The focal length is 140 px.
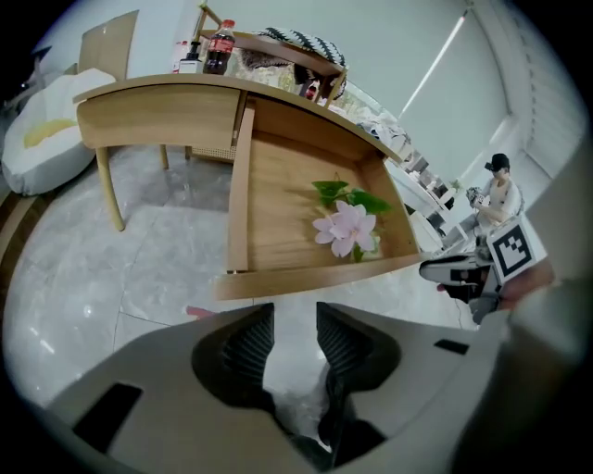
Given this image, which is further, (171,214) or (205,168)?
(205,168)

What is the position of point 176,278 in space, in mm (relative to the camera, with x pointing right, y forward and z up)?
(-355, 335, -121)

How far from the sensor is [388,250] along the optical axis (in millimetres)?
286

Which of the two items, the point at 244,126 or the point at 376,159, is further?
the point at 376,159

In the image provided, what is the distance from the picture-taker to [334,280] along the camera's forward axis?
0.416 ft

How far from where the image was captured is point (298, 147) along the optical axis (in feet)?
0.921

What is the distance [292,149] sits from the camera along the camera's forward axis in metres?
0.270

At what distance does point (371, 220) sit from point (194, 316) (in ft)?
1.516

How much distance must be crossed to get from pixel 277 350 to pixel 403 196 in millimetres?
1921

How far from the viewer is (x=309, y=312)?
1.419ft

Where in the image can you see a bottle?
(219, 46)

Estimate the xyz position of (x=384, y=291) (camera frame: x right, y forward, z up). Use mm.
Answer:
(451, 623, -274)

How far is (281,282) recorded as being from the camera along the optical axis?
0.344 feet

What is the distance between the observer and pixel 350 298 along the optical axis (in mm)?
525

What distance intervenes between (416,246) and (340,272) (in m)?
0.234

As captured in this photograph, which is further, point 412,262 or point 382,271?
point 412,262

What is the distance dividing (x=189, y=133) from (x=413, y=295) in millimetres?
1224

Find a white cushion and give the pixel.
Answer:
[42,130]

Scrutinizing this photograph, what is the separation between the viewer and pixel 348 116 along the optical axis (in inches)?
42.04
